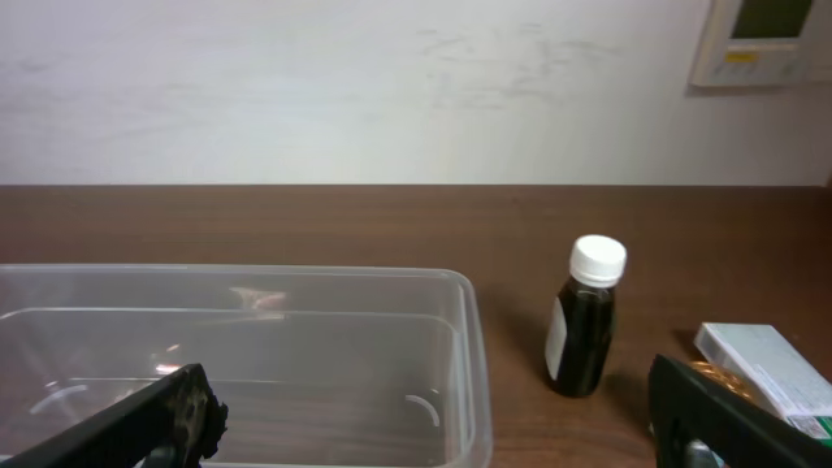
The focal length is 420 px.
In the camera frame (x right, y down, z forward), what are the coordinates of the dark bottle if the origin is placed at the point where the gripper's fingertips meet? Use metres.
(0.111, 0.020, 0.172)
